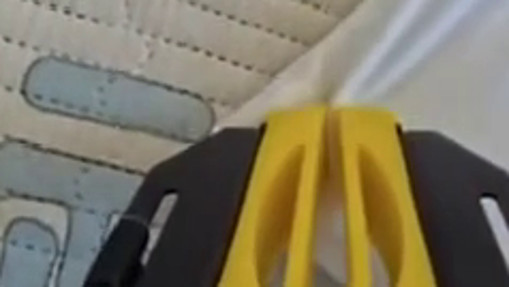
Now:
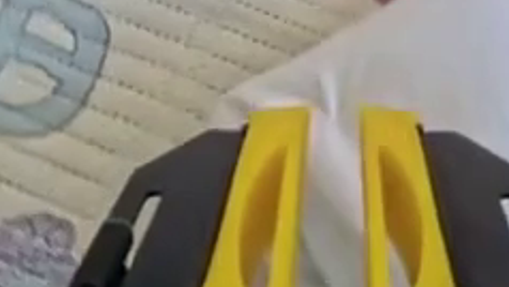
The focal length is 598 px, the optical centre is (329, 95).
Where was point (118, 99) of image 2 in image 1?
out of view
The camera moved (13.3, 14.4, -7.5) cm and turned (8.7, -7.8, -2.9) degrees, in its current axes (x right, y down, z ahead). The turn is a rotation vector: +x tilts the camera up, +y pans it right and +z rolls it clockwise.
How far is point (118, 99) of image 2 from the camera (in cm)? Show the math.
Match in image 1: out of view, so can't triangulate
Depth by eye ≈ 22.8 cm
